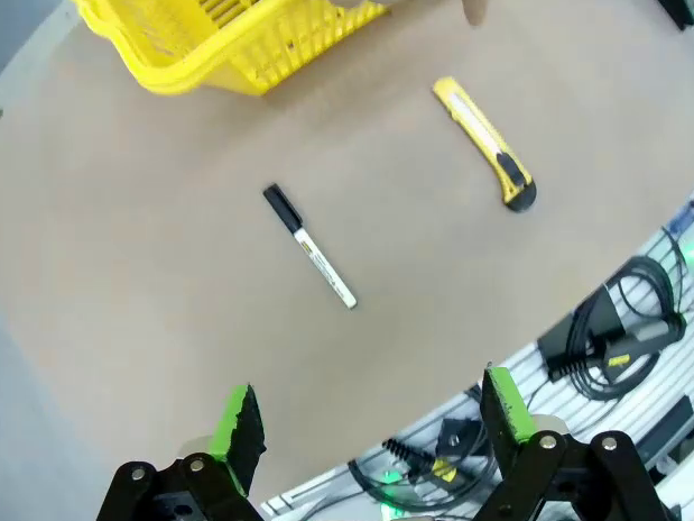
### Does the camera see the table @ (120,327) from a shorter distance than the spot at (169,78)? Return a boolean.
false

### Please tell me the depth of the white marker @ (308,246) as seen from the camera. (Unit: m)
About 0.376 meters.

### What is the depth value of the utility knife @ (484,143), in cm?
About 35.9 centimeters.

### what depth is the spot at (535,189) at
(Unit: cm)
The camera is 36.2 centimeters from the spot at (535,189).

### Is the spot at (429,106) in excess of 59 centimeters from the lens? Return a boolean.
false

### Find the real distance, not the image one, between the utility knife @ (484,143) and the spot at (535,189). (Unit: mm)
It's about 67 millimeters.

